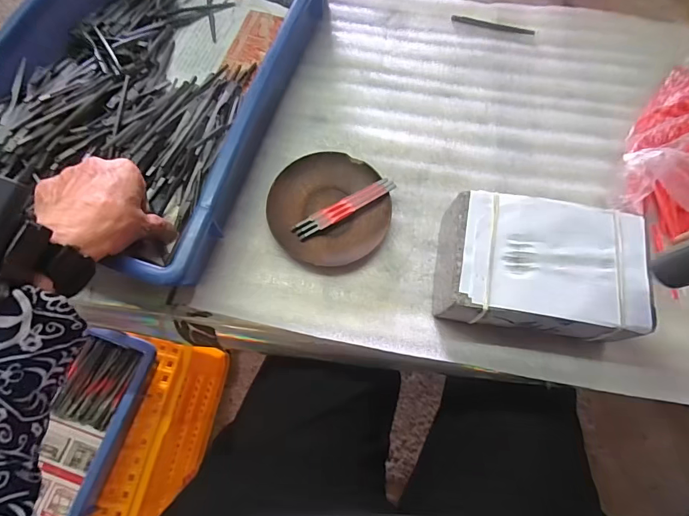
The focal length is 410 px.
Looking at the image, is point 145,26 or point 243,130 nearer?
point 243,130

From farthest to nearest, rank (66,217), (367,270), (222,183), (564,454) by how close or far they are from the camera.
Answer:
(564,454) > (367,270) > (222,183) > (66,217)

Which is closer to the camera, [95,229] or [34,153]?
[95,229]

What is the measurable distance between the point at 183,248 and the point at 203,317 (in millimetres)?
86

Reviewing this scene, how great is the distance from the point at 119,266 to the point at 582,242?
1.178 ft

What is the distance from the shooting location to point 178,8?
0.468m

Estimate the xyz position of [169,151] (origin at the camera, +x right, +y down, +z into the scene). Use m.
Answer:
(-0.169, -0.104, 0.378)

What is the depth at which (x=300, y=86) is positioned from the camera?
44.0 cm

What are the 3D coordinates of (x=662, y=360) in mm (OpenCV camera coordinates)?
(279, 89, 381)

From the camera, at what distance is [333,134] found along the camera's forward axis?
0.425 metres

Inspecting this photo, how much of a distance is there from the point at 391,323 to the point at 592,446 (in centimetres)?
77.6

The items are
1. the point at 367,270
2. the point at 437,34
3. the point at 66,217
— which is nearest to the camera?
the point at 66,217

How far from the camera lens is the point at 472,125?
43.2cm

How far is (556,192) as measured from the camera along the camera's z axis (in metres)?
0.412

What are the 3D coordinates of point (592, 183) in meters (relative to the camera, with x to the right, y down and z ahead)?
(0.244, -0.075, 0.413)

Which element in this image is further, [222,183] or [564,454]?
[564,454]

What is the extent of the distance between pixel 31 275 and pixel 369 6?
46.8 cm

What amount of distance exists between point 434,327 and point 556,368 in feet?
0.339

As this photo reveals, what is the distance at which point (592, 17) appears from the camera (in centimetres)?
47.6

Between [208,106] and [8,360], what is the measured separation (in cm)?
27.7

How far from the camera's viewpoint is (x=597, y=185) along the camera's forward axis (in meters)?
0.411

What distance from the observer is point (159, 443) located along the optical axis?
60.3 cm

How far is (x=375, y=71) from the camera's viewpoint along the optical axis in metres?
0.453
